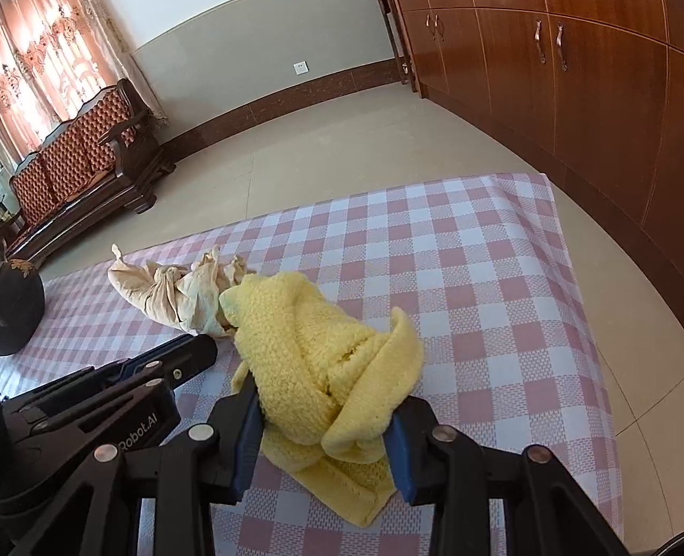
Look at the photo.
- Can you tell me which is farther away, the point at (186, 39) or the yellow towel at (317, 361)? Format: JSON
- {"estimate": "point at (186, 39)"}
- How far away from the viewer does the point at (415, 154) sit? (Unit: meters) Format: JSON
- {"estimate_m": 1.227}
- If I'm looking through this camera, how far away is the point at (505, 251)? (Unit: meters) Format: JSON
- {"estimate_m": 0.165}
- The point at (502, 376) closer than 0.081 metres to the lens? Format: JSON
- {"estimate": false}
